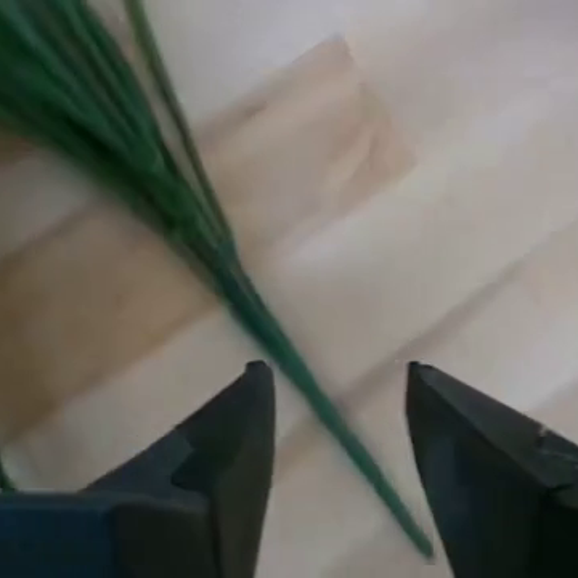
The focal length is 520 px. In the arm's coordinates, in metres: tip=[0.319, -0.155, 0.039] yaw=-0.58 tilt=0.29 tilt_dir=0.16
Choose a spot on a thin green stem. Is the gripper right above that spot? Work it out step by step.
Thin green stem: at (317, 397)
Going straight down, the gripper lands at: (298, 335)
Offset right in the picture ≈ 0.006 m
Offset up in the picture ≈ -0.019 m
Picture right, in the arm's axes = (cos(yaw), sin(yaw)) = (cos(-0.58), sin(-0.58)) = (0.836, -0.548)
Picture up, in the arm's axes = (-sin(yaw), cos(yaw)) = (0.548, 0.836)
Move = offset right × picture right + offset up × picture up = 0.006 × (0.836, -0.548) + (-0.019) × (0.548, 0.836) = (-0.005, -0.019) m
Target = tip + move = (0.319, -0.155) + (-0.005, -0.019) = (0.314, -0.174) m
Distance to move = √((-0.005)² + (-0.019)²) = 0.01965 m
Lined up (within 0.02 m)? 0.01965 < 0.02, so yes
